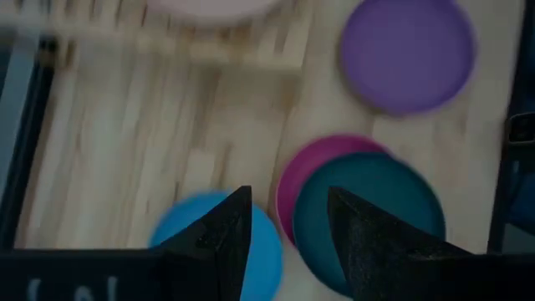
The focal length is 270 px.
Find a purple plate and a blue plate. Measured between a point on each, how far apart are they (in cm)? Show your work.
Purple plate: at (407, 47), depth ≈ 41.8 cm
Blue plate: at (366, 172), depth ≈ 39.3 cm
Difference in the image plane ≈ 20.7 cm
Depth difference = 41.8 - 39.3 = 2.5 cm
Distance = sqrt(difference in the image plane^2 + depth difference^2) = sqrt(20.7^2 + 2.5^2) = 20.9 cm
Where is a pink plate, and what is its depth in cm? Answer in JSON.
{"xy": [326, 149], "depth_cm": 40.9}
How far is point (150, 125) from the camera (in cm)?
43.1
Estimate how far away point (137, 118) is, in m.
0.433
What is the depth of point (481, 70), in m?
0.419
